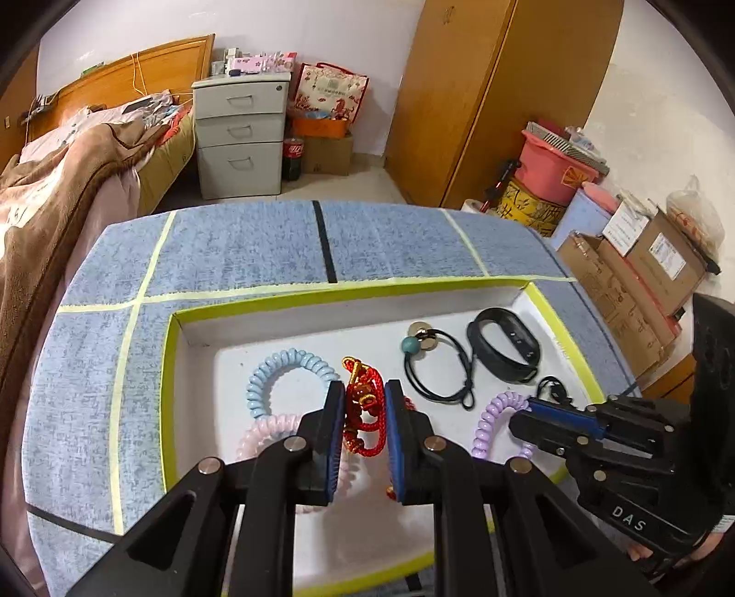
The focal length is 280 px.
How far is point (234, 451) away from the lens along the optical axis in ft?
0.414

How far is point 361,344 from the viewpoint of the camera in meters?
0.184

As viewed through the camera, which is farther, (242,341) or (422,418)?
(242,341)

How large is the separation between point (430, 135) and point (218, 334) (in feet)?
3.951

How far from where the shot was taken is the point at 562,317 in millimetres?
251

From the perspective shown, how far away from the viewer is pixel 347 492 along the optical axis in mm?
125

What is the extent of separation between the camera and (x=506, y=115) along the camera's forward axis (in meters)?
0.705

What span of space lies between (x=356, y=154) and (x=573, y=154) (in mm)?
1248

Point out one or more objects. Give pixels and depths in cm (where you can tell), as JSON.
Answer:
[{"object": "wardrobe", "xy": [483, 92], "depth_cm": 65.3}, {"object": "purple spiral hair tie", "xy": [494, 415]}, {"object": "bed", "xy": [69, 183]}, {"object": "red cord bracelet", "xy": [362, 418]}, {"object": "blue cloth", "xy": [229, 248], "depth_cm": 21.6}, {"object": "blue coil", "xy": [285, 362], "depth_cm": 15.9}]

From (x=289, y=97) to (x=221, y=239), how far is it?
4.353 feet

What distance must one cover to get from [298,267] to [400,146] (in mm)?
1407

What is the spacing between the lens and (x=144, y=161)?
56.1cm

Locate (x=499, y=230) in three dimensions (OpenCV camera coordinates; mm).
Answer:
(179, -113, 330)

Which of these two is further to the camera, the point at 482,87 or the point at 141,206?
the point at 482,87

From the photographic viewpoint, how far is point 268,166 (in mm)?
1075

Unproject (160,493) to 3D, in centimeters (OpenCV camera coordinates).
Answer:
(-10.7, 9.4, 9.8)

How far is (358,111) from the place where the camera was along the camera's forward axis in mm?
1186

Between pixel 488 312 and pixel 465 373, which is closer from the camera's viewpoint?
pixel 465 373
